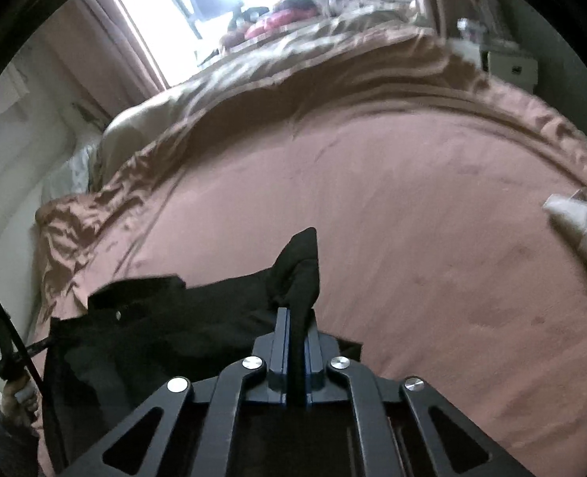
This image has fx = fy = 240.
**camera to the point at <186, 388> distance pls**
~6.3 cm.

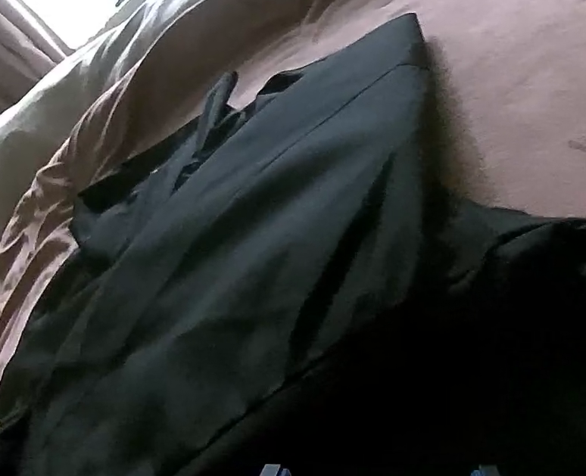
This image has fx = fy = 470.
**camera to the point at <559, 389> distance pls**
~11.9 cm.

